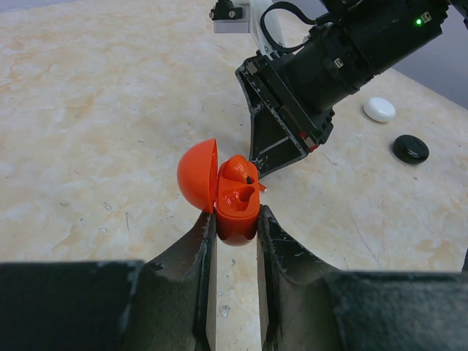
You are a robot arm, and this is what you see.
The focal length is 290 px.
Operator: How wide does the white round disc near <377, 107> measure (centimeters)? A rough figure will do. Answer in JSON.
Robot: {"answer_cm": 5}
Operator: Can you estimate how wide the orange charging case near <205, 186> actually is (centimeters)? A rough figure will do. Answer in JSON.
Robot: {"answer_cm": 5}
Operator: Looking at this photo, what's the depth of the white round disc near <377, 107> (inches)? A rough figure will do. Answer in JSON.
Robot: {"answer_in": 18}
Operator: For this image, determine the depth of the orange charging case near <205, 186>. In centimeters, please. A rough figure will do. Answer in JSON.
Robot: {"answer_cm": 12}
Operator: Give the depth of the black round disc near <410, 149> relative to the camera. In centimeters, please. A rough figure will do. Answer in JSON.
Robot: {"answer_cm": 40}
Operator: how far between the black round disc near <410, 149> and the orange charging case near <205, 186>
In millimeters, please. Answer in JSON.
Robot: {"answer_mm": 379}
